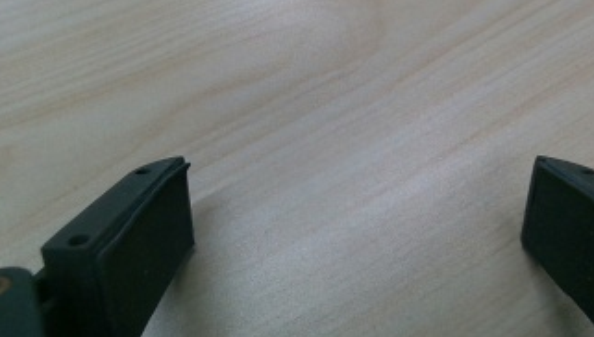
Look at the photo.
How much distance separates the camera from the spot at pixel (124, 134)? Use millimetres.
Roughly 128 millimeters.

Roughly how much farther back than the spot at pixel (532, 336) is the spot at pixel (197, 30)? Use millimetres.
Around 47 millimeters deeper.

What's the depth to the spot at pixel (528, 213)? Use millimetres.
Roughly 102 millimeters.

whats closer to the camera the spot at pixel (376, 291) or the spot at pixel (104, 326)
The spot at pixel (104, 326) is in front.

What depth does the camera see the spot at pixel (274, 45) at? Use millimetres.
140 millimeters, roughly.

